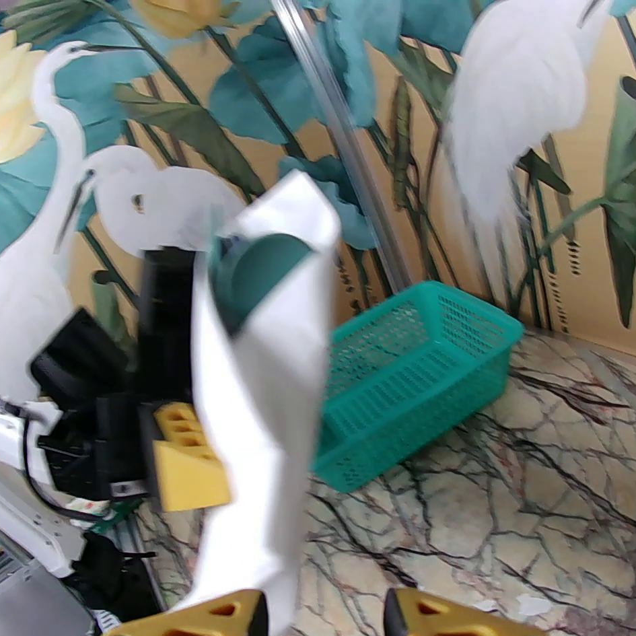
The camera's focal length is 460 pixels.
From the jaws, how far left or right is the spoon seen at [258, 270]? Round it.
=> Left: 3 centimeters.
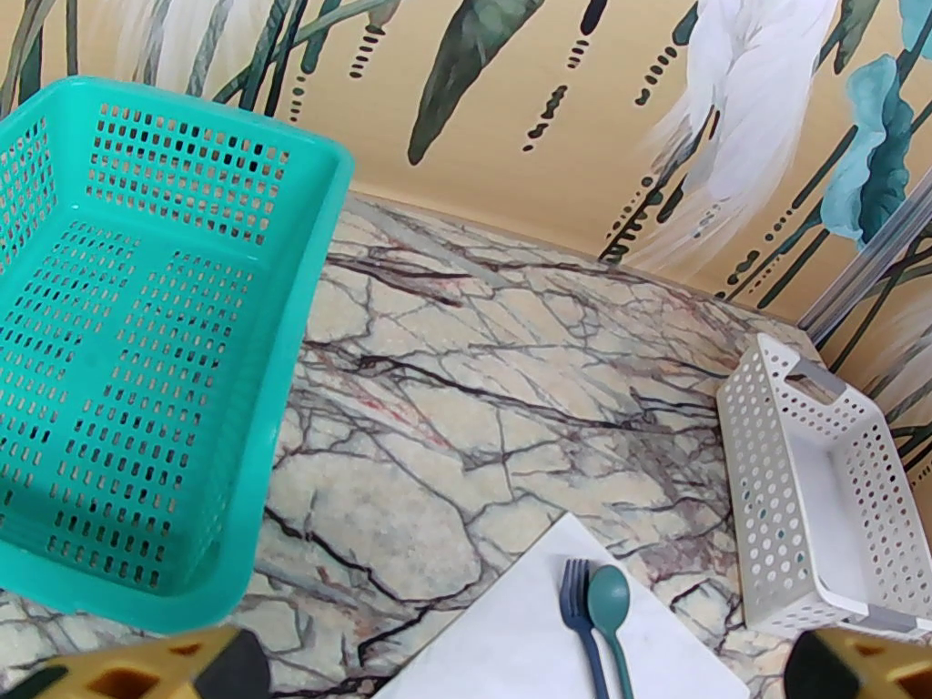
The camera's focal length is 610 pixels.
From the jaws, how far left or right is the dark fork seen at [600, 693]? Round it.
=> Right: 5 centimeters.
